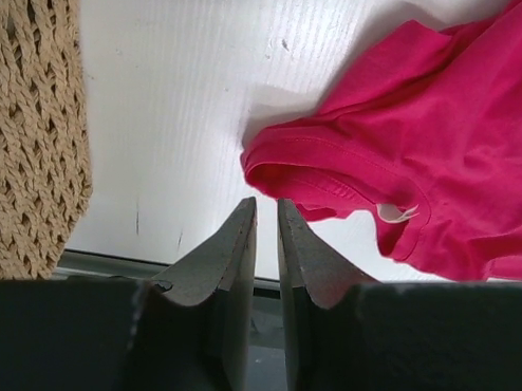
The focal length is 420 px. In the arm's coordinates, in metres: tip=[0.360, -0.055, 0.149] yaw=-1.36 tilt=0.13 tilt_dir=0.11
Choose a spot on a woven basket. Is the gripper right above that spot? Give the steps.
Woven basket: at (7, 119)
Spot straight below the gripper: (263, 29)
Error right in the image ≈ -0.116 m
Error up in the image ≈ -0.002 m
Image right, in the arm's axes = (cos(yaw), sin(yaw)) = (cos(-1.36), sin(-1.36)) = (0.209, -0.978)
Image up, in the arm's axes = (-sin(yaw), cos(yaw)) = (0.978, 0.209)
Move = error right × image right + error up × image up = -0.116 × (0.209, -0.978) + (-0.002) × (0.978, 0.209) = (-0.026, 0.113) m
Target = tip + move = (0.360, -0.055) + (-0.026, 0.113) = (0.334, 0.058) m
Length of the move = √((-0.026)² + 0.113²) = 0.116 m
Lined up (within 0.02 m)? 0.116 ≥ 0.02, so no
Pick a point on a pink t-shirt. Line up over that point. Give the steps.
Pink t-shirt: at (472, 123)
Spot straight below the gripper: (263, 29)
Error right in the image ≈ 0.138 m
Error up in the image ≈ -0.057 m
Image right, in the arm's axes = (cos(yaw), sin(yaw)) = (cos(-1.36), sin(-1.36)) = (0.209, -0.978)
Image up, in the arm's axes = (-sin(yaw), cos(yaw)) = (0.978, 0.209)
Move = error right × image right + error up × image up = 0.138 × (0.209, -0.978) + (-0.057) × (0.978, 0.209) = (-0.027, -0.147) m
Target = tip + move = (0.360, -0.055) + (-0.027, -0.147) = (0.333, -0.202) m
Length of the move = √((-0.027)² + (-0.147)²) = 0.149 m
Lined up before moving (within 0.02 m)? 0.149 ≥ 0.02, so no
